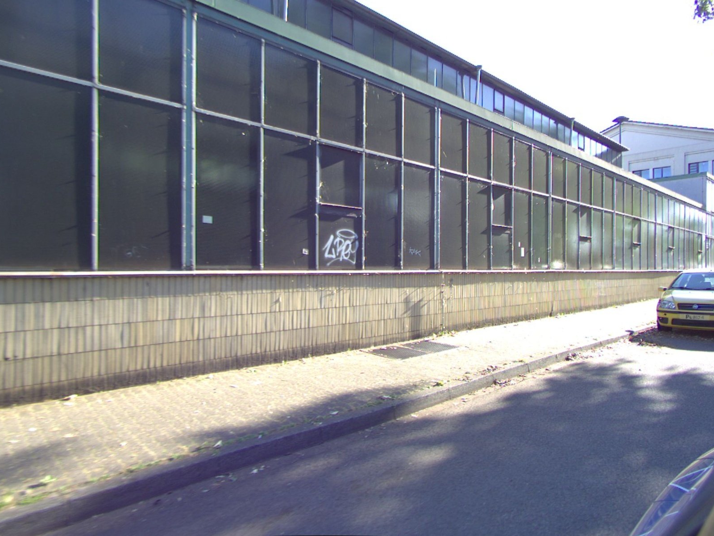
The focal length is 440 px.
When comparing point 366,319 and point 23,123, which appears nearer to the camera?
point 23,123

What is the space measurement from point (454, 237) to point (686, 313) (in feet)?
18.0

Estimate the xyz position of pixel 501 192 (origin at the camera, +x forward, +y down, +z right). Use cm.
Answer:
(1036, -167, 329)

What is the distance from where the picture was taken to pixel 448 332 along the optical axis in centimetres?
857

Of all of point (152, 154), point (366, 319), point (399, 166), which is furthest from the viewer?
point (399, 166)

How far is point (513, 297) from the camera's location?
1061cm

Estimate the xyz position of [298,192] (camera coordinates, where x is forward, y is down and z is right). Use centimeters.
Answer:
(638, -106, -85)

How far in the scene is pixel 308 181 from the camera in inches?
256

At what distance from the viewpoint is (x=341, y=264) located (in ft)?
23.0

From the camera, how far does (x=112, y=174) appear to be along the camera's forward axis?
4.66 m

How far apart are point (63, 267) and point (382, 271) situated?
15.4ft

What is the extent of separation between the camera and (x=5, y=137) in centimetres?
401

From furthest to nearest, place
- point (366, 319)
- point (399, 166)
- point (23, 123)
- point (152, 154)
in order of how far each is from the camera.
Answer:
point (399, 166) → point (366, 319) → point (152, 154) → point (23, 123)

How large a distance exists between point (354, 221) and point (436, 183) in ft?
7.46

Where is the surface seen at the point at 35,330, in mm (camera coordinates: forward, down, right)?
(4120, 588, -3132)

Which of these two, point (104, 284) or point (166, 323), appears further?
point (166, 323)

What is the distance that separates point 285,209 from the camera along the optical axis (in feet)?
20.3

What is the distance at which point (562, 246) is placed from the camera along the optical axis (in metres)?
12.6

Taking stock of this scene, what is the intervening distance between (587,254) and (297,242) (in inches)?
425

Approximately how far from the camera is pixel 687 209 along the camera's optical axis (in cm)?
2246

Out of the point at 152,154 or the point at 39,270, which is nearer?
the point at 39,270

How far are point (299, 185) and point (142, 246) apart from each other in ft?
7.82

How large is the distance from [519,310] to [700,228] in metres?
19.7
